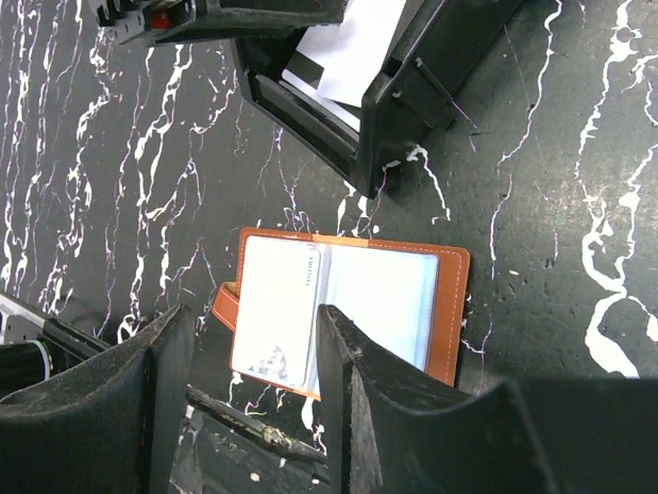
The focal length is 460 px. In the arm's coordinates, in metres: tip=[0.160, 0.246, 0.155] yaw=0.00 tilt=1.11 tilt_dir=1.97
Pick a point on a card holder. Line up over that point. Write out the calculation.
Card holder: pixel (411, 270)
Spot straight below the gripper: (406, 309)
Offset right in the image: about 0.004 m
Offset up in the image: about 0.021 m
Image right, in the arm's axes = (cos(yaw), sin(yaw)) = (cos(0.00), sin(0.00)) = (1.000, 0.000)
Image up, in the arm's axes = (-sin(yaw), cos(yaw)) = (0.000, 1.000)
Move = offset right * image right + offset up * image up = 0.004 * (1.000, 0.000) + 0.021 * (0.000, 1.000) = (0.004, 0.021) m
Goal = tip + move = (0.160, 0.246) + (0.004, 0.021) = (0.164, 0.267) m
Length of the move = sqrt(0.004^2 + 0.021^2) = 0.021 m
Lined up to begin with (within 0.02 m)? 0.021 >= 0.02, so no
